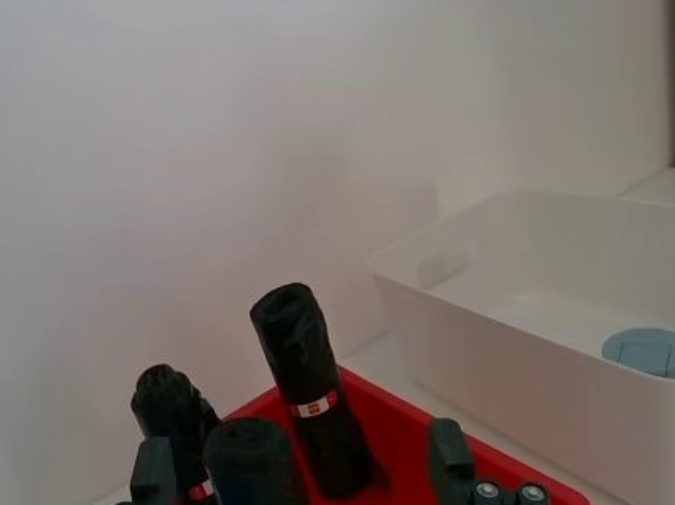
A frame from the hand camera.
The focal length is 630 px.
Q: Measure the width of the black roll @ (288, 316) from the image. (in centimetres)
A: I'd put it at 3.9 centimetres.
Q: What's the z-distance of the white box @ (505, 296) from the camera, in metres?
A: I'd estimate 0.614 metres.
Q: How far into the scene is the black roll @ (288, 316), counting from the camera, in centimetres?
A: Close to 39.4 centimetres.
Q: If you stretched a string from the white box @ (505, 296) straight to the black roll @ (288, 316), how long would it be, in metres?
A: Around 0.310 metres.
